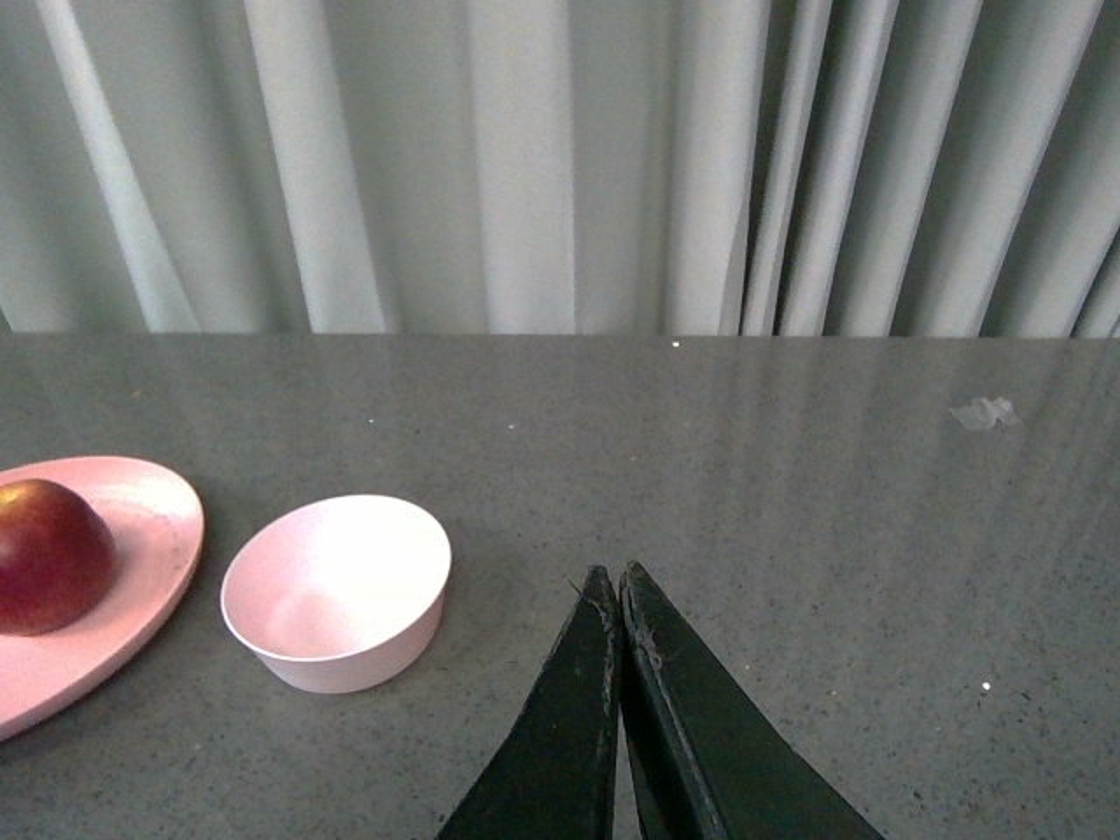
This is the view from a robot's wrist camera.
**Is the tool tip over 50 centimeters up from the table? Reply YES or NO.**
NO

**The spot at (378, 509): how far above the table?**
It's 3.9 centimeters up.

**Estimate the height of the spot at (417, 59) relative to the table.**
Its height is 25.7 centimeters.

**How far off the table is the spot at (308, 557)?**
Its height is 1.9 centimeters.

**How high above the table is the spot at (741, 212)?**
It's 13.8 centimeters up.

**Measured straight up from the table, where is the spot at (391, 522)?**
It's 3.4 centimeters up.

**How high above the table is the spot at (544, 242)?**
It's 10.2 centimeters up.

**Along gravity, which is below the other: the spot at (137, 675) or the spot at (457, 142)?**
It's the spot at (137, 675).

